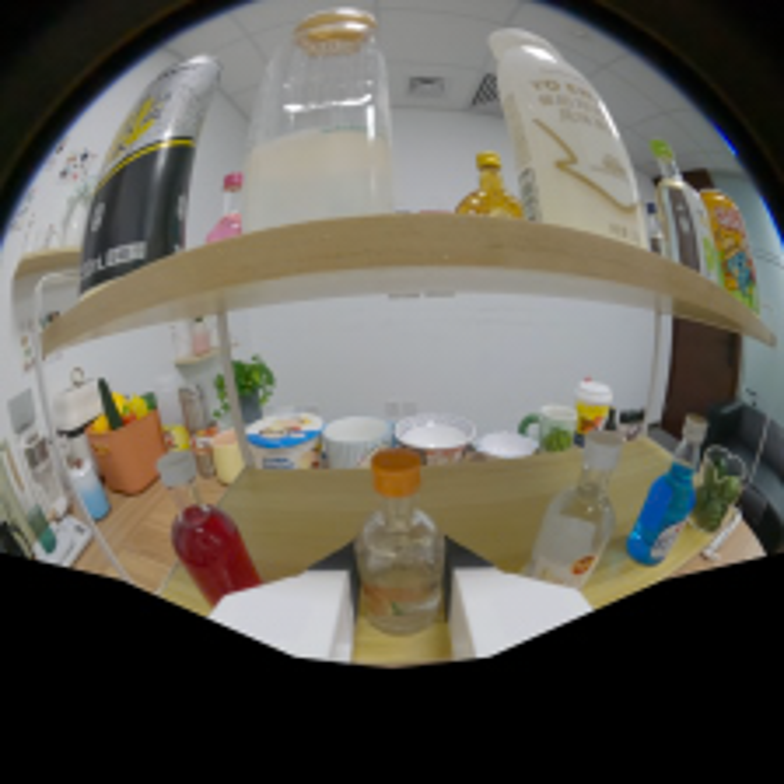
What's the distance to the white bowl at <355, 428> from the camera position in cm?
57.5
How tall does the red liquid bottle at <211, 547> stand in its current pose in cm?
9.7
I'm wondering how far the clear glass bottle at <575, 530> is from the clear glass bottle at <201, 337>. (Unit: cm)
142.8
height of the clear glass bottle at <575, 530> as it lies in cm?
9.8
